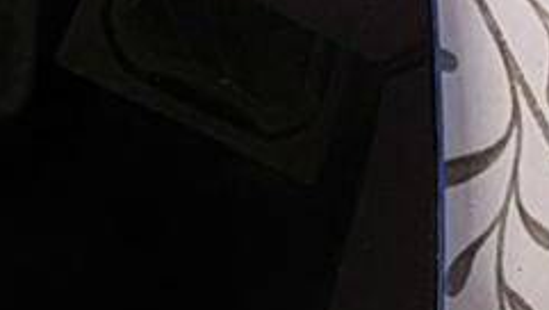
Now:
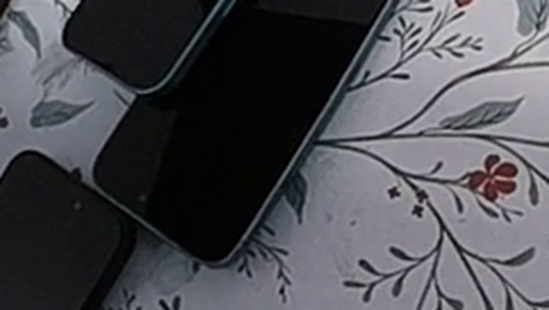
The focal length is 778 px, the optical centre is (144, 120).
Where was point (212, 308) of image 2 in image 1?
out of view
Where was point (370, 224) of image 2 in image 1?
out of view
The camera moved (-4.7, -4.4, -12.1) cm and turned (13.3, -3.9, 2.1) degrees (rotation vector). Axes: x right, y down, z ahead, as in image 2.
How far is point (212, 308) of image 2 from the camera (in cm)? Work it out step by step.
Match in image 1: out of view, so can't triangulate
Estimated depth ≈ 26.5 cm
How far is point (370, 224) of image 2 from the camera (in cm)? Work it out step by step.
Match in image 1: out of view, so can't triangulate
Estimated depth ≈ 24.8 cm
